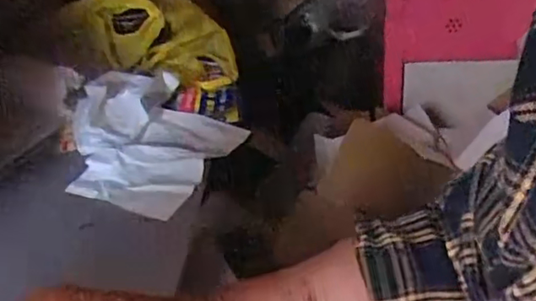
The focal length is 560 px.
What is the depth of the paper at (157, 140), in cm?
63.5
